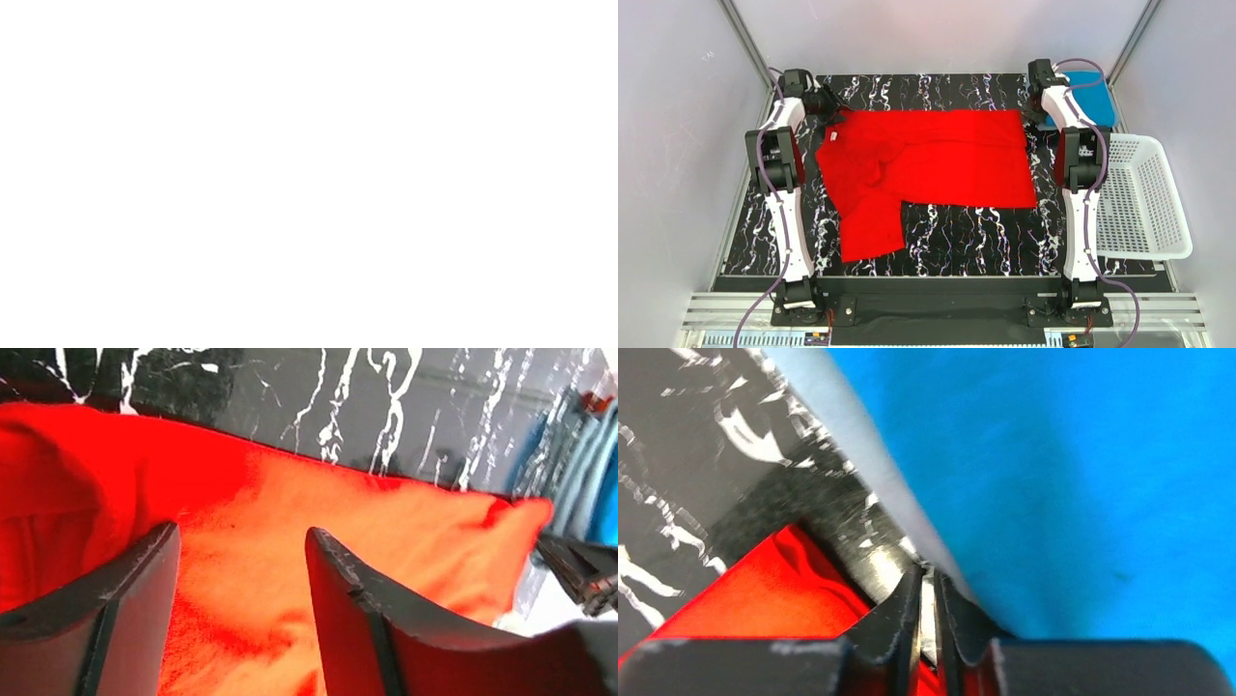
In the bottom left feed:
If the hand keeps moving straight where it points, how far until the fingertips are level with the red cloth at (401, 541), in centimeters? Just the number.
6.4
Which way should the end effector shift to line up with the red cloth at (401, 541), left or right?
right
